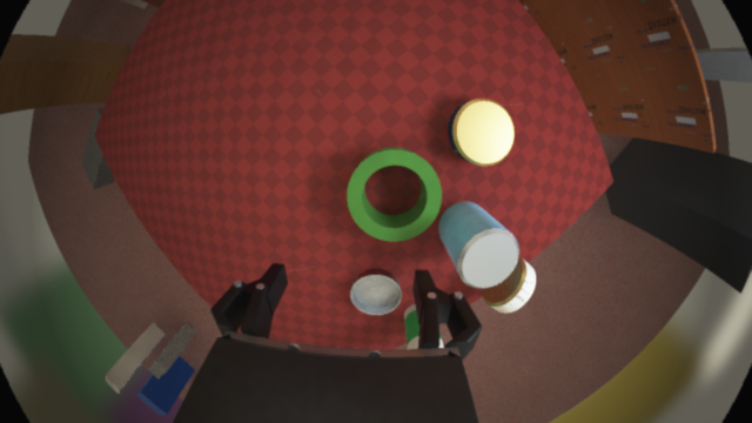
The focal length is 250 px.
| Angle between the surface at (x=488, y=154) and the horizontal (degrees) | 0 |
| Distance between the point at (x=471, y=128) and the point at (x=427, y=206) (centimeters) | 10.9 |
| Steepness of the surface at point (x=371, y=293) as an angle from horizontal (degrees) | 0 |
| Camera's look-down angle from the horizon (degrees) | 72 |
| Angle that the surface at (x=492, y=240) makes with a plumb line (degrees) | 89 |
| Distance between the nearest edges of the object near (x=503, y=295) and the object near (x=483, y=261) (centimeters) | 5.1 |
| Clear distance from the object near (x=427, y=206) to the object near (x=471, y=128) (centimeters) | 4.0 |
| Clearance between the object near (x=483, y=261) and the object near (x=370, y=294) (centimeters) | 8.9 |
